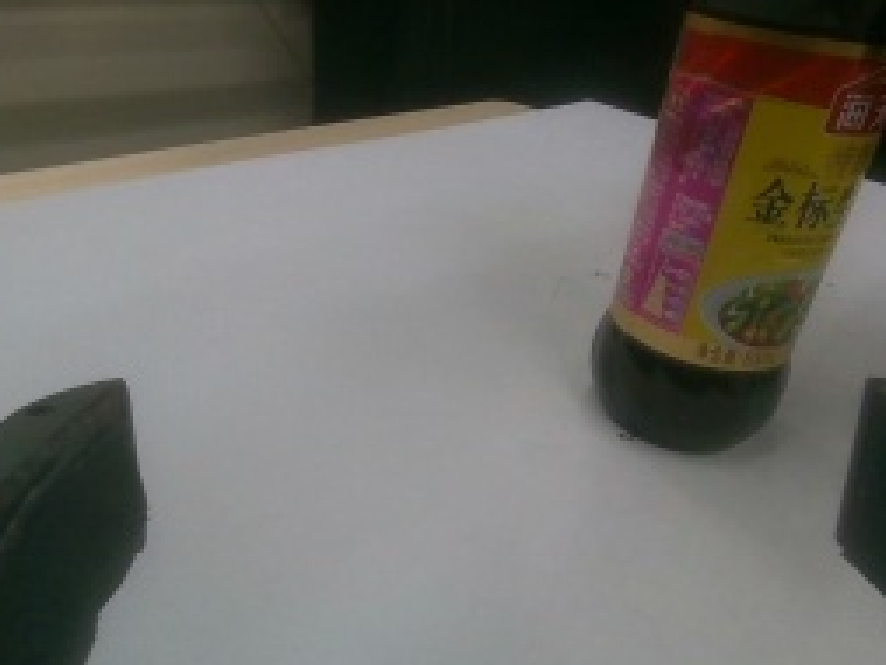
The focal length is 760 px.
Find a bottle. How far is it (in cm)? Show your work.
Pixel: (782, 89)
Opposite edges: (653, 156), (850, 208)
Span in pixels = √((850 − 653)² + (208 − 156)²) = 204 px
Real span ≈ 5.7 cm
Depth = focal length × real span ÷ span in pixels = 760 × 5.7 ÷ 204 = 21.2 cm
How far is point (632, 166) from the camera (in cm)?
53.7
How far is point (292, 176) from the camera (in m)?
0.451
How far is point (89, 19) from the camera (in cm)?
144.7
